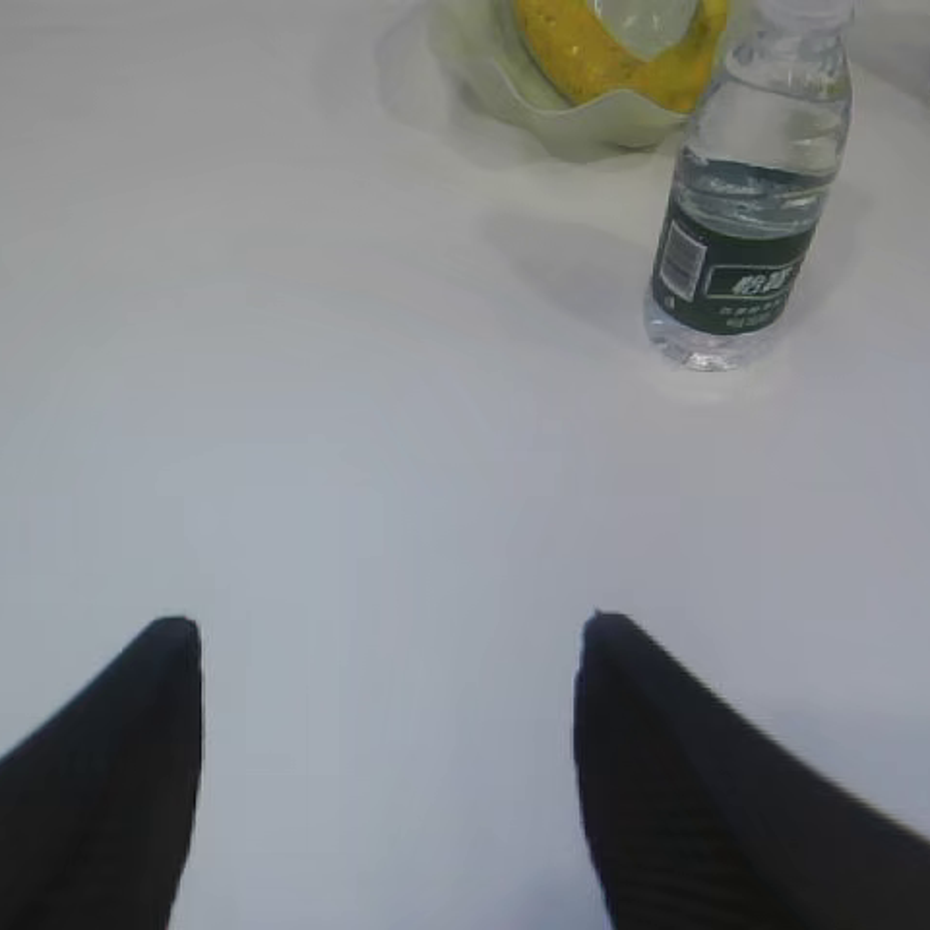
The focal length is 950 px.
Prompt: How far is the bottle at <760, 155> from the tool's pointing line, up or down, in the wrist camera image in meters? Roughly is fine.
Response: up: 0.04

